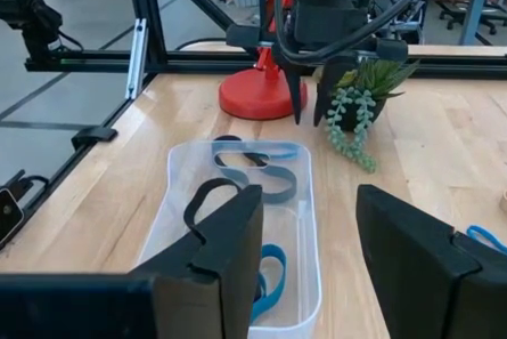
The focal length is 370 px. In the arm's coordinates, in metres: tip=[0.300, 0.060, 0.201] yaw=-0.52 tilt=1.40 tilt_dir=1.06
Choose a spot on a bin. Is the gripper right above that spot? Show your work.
Bin: at (308, 212)
Going straight down, the gripper lands: below the image
Error right in the image ≈ 0.018 m
Error up in the image ≈ 0.216 m
Image right, in the arm's axes = (cos(yaw), sin(yaw)) = (cos(-0.52), sin(-0.52)) = (0.868, -0.497)
Image up, in the arm's axes = (-sin(yaw), cos(yaw)) = (0.497, 0.868)
Move = error right × image right + error up × image up = 0.018 × (0.868, -0.497) + 0.216 × (0.497, 0.868) = (0.123, 0.179) m
Goal = tip + move = (0.300, 0.060) + (0.123, 0.179) = (0.423, 0.239) m
Length of the move = √(0.123² + 0.179²) = 0.217 m
Lined up (within 0.02 m)? 0.217 ≥ 0.02, so no
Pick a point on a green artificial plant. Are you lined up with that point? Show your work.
Green artificial plant: at (364, 99)
Going straight down, the gripper lands: below the image
Error right in the image ≈ 0.101 m
Error up in the image ≈ 0.354 m
Image right, in the arm's axes = (cos(yaw), sin(yaw)) = (cos(-0.52), sin(-0.52)) = (0.868, -0.497)
Image up, in the arm's axes = (-sin(yaw), cos(yaw)) = (0.497, 0.868)
Move = error right × image right + error up × image up = 0.101 × (0.868, -0.497) + 0.354 × (0.497, 0.868) = (0.264, 0.257) m
Goal = tip + move = (0.300, 0.060) + (0.264, 0.257) = (0.564, 0.317) m
Length of the move = √(0.264² + 0.257²) = 0.368 m
Lined up (within 0.02 m)? 0.368 ≥ 0.02, so no
